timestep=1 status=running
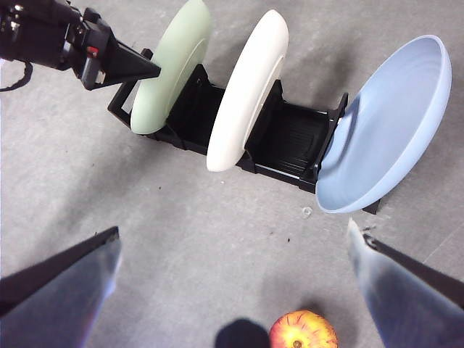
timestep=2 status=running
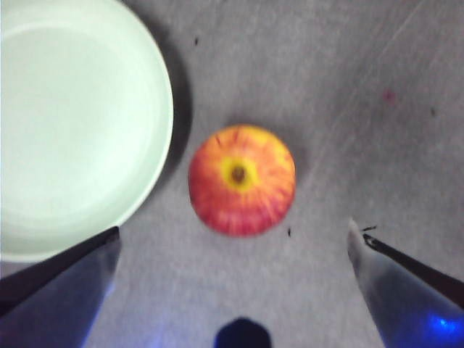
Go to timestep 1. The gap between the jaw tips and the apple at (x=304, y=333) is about 7.2cm.
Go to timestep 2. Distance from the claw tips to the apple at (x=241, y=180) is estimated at 6.5cm.
